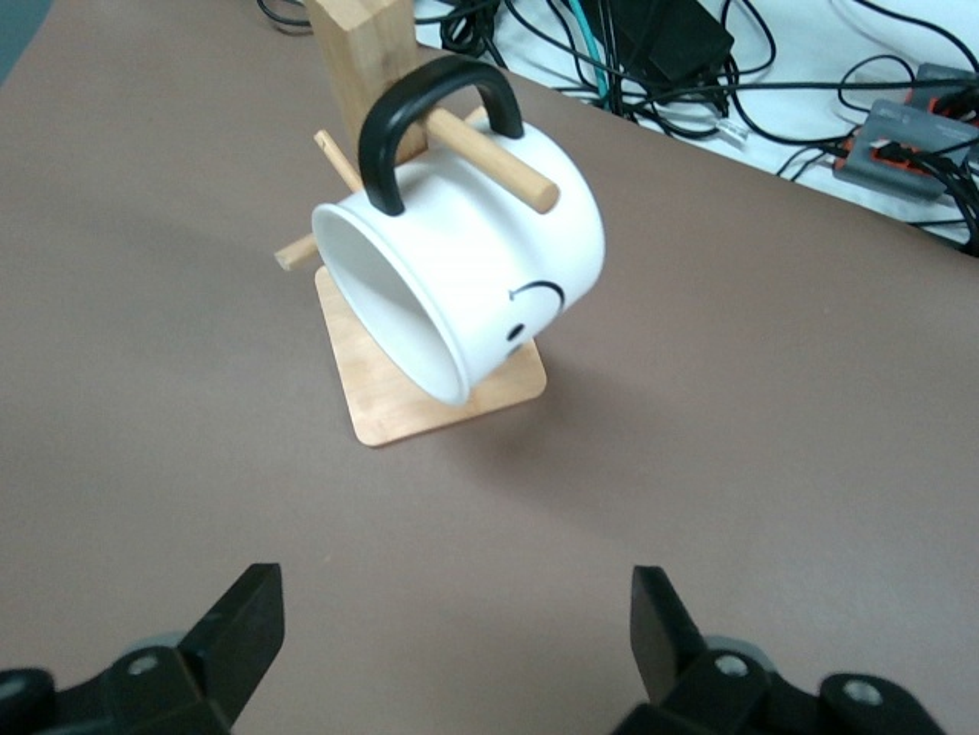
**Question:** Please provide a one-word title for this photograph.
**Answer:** Mug

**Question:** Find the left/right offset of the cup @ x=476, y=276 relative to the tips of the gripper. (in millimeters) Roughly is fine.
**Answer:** 4 right

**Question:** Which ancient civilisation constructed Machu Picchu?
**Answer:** The Inca civilisation

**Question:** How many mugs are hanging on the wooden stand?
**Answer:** There is one mug hanging on the stand.

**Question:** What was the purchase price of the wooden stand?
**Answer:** The photograph cannot show that.

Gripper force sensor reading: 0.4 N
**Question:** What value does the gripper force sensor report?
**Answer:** The gripper force sensor reports 0.4 N.

